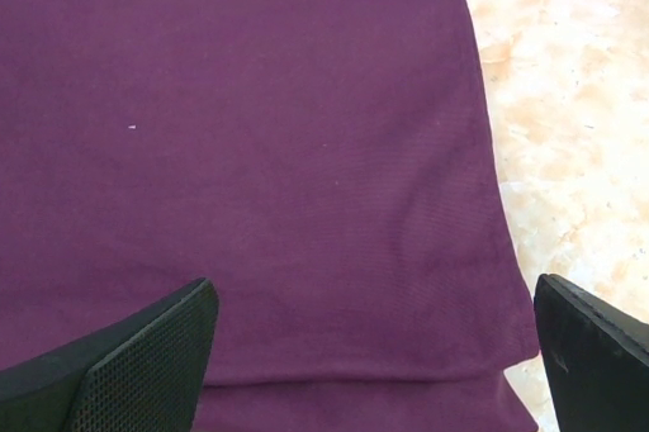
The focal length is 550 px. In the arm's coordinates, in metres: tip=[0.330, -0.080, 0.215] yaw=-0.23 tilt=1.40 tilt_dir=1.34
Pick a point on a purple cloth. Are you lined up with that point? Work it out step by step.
Purple cloth: at (174, 122)
Spot straight below the gripper: (384, 391)
Gap right in the image: about -0.131 m
Gap up in the image: about 0.169 m
Image right, in the arm's axes = (cos(yaw), sin(yaw)) = (cos(-0.23), sin(-0.23)) = (0.974, -0.228)
Image up, in the arm's axes = (-sin(yaw), cos(yaw)) = (0.228, 0.974)
Move = gap right * image right + gap up * image up = -0.131 * (0.974, -0.228) + 0.169 * (0.228, 0.974) = (-0.089, 0.194) m
Goal = tip + move = (0.330, -0.080) + (-0.089, 0.194) = (0.241, 0.114) m
Length of the move = sqrt((-0.089)^2 + 0.194^2) = 0.213 m
Lined up (within 0.02 m)? 0.213 >= 0.02, so no
